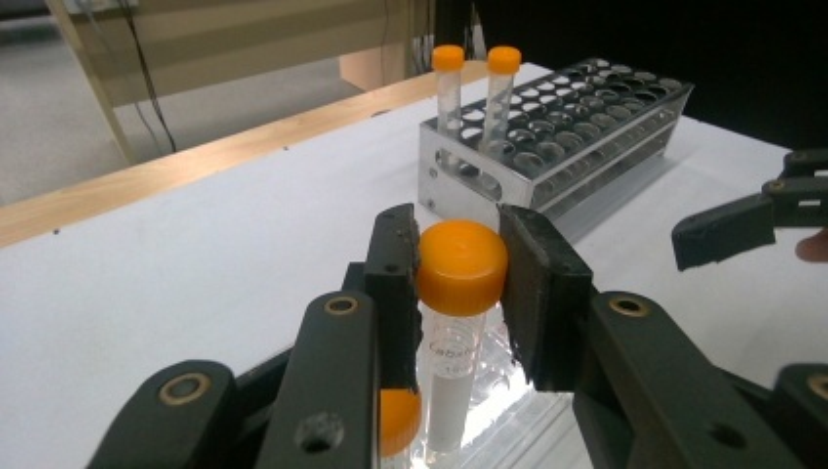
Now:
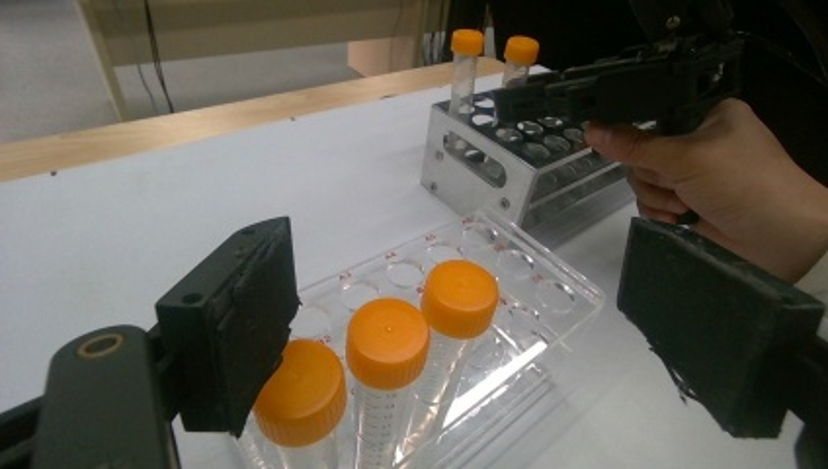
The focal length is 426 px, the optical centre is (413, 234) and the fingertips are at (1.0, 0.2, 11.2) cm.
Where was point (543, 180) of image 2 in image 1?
[540, 189]
